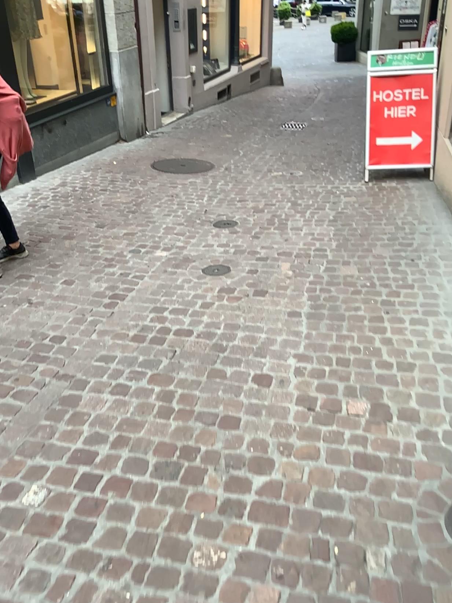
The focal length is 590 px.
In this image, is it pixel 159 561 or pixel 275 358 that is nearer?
pixel 159 561

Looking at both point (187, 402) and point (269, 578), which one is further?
point (187, 402)

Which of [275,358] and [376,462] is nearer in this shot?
[376,462]

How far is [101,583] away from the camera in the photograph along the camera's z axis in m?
1.70

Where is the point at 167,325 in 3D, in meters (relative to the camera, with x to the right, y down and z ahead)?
(-0.31, 0.13, 3.14)

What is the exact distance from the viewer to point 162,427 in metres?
2.36

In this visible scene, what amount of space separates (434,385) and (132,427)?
131 centimetres

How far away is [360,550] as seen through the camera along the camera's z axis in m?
1.80

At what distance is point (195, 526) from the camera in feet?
6.21

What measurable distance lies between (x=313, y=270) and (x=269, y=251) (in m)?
0.44

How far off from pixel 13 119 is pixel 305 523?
111 inches

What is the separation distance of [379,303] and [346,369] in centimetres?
71

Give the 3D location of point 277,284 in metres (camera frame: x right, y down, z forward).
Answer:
(0.32, -0.11, 3.58)

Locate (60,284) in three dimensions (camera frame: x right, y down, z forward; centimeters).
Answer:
(-103, -11, 363)

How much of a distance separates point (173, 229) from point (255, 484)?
278cm

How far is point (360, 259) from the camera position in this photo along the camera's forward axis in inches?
152

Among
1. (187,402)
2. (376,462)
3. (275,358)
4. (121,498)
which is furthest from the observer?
(275,358)

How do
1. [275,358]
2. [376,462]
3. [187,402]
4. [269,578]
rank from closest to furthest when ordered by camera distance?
[269,578], [376,462], [187,402], [275,358]

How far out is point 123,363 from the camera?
2798mm

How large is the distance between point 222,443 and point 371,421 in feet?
1.99

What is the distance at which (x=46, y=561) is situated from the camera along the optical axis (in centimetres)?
177

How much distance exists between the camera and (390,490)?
202 cm

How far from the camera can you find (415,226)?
4304 millimetres
